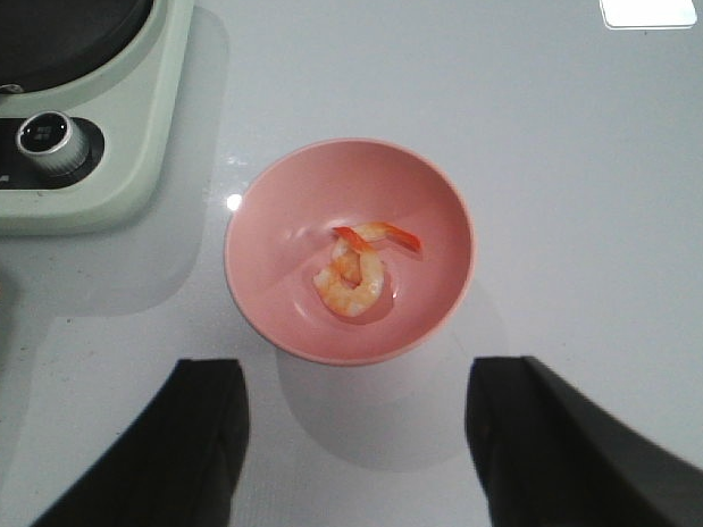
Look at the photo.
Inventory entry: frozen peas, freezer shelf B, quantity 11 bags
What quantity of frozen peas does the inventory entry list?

11 bags

Which is farther from the spot the photo was taken from, point (252, 321) or the shrimp at (353, 275)? Answer in JSON.

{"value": "shrimp at (353, 275)"}

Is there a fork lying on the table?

No, there isn't.

Determine whether point (541, 345) is positioned at a distance of less than 63 cm from the camera. Answer in JSON.

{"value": true}

How much is the distance from point (252, 321) to the shrimp at (353, 275)? Measure in centimetres. Answer in JSON.

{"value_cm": 7.6}

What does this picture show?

Two black gripper fingers point toward a pink bowl holding a couple of cooked shrimp on a pale table, with part of a light green appliance with a knob at the upper left.

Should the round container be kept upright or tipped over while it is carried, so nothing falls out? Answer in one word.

Upright

how far away is point (105, 73) from the camera in this shot
Measure in centimetres. Answer in JSON.

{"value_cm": 35.6}

